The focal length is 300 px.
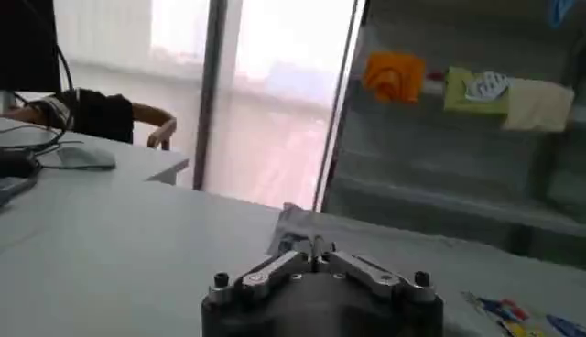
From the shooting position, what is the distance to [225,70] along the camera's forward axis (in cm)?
165.0

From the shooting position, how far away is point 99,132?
146.1cm

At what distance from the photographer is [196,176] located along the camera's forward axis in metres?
1.80

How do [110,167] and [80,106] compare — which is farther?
[80,106]

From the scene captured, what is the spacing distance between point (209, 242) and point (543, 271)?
1.743 ft

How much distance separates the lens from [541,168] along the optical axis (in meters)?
1.32

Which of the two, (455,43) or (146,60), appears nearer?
(455,43)

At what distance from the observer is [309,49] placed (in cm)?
155.4

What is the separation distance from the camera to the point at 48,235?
1.156 feet

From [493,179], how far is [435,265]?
3.888 feet

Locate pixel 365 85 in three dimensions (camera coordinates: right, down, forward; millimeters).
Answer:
(241, -271, 976)

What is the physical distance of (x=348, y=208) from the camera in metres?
1.45

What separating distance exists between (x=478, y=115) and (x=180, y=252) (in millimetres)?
976

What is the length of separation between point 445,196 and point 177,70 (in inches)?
58.68

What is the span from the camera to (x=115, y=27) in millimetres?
1670

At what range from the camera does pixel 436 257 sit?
466 mm

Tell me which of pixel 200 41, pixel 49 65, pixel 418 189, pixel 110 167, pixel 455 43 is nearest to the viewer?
pixel 110 167

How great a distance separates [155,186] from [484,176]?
1.42 metres

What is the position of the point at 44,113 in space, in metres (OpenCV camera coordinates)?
(-1.074, -0.244, 1.301)

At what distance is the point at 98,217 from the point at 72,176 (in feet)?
0.55

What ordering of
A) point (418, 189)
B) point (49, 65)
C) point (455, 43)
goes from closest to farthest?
1. point (49, 65)
2. point (418, 189)
3. point (455, 43)

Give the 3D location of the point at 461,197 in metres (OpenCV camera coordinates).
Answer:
(0.608, 0.101, 1.078)

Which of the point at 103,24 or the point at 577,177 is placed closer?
the point at 577,177
